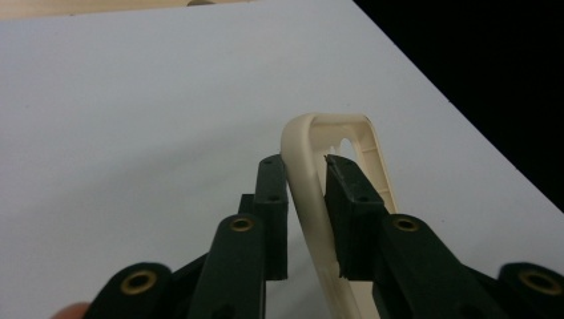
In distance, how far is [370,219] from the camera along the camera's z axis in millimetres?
76

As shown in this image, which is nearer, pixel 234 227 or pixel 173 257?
pixel 234 227

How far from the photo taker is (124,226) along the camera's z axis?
0.196m

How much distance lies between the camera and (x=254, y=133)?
0.276m

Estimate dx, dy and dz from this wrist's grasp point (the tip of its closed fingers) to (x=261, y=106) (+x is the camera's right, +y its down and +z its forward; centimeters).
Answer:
(-3.0, -6.2, 18.2)

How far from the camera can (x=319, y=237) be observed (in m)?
0.097

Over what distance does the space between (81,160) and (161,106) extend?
3.03 inches

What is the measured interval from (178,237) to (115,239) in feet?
0.132

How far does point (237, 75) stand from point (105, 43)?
0.125 metres

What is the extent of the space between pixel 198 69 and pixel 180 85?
0.101ft

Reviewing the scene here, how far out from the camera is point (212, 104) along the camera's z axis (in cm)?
27.6

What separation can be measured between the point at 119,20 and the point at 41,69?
0.303ft

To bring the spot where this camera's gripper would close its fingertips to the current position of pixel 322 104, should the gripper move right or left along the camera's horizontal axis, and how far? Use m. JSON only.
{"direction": "right", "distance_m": 0.037}

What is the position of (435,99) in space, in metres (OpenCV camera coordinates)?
(0.222, -0.088, 0.413)

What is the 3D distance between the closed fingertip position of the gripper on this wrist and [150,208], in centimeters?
14.3

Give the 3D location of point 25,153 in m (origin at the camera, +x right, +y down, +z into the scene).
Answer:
(-0.177, -0.004, 0.198)

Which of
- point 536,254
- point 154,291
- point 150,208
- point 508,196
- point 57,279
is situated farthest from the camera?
point 508,196

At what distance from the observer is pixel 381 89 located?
0.381 meters

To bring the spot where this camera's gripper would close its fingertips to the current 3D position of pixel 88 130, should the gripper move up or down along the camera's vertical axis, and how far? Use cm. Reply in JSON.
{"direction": "up", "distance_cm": 3.0}

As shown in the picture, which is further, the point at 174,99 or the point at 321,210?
the point at 174,99

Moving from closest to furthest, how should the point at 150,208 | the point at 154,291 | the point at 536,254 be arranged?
the point at 154,291 → the point at 150,208 → the point at 536,254

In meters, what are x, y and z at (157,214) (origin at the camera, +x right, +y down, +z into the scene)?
(-0.089, 0.040, 0.208)

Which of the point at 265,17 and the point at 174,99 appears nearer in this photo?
the point at 174,99

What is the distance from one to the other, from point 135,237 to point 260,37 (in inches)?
10.45

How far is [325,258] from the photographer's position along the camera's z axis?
3.83 inches

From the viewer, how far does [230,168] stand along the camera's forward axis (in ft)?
0.811

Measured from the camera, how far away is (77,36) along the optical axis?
0.857 feet
